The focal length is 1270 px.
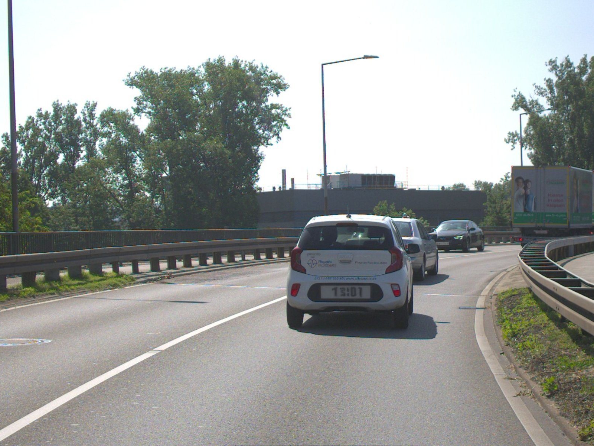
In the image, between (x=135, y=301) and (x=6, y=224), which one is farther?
(x=6, y=224)

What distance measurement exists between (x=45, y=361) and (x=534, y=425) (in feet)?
17.8

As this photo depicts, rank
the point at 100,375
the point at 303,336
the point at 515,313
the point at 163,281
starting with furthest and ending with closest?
1. the point at 163,281
2. the point at 515,313
3. the point at 303,336
4. the point at 100,375

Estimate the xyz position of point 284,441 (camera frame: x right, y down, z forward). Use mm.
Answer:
(-83, 1403, 8241)

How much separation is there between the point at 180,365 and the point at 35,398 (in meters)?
2.29

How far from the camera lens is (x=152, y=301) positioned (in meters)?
20.6

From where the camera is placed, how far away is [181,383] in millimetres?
10949

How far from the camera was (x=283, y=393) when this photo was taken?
10.4 metres

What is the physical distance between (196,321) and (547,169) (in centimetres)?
3896

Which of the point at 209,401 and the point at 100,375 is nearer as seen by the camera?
the point at 209,401

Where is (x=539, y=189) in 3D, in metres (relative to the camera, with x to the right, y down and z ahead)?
(10.34, -1.40, 53.97)

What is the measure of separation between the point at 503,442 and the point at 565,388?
1.80m

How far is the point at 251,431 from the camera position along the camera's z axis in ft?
28.3

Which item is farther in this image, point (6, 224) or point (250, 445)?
point (6, 224)

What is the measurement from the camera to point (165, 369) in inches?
463

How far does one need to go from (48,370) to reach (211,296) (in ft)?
33.4

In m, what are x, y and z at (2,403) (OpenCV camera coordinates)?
(-2.26, 1.38, 9.82)

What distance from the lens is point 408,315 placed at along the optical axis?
15.9 meters

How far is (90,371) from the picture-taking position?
38.4 feet

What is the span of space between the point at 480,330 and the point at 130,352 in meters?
5.00

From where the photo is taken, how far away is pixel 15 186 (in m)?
30.6

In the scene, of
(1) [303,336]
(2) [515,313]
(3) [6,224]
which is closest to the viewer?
(1) [303,336]

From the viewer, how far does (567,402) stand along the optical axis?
377 inches
